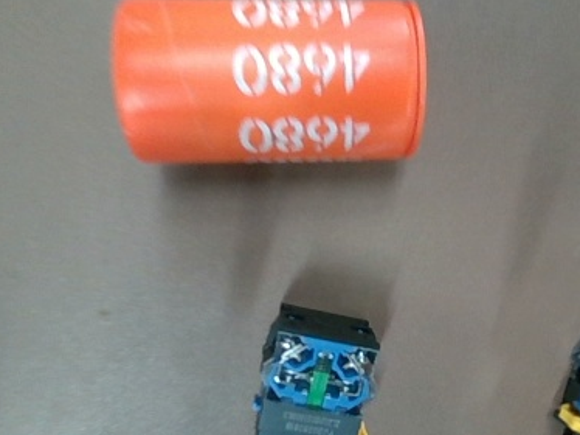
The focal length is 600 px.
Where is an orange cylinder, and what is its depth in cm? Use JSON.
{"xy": [224, 78], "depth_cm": 15.6}
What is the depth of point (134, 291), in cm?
20.5
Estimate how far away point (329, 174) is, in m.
0.21
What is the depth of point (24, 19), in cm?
18.6
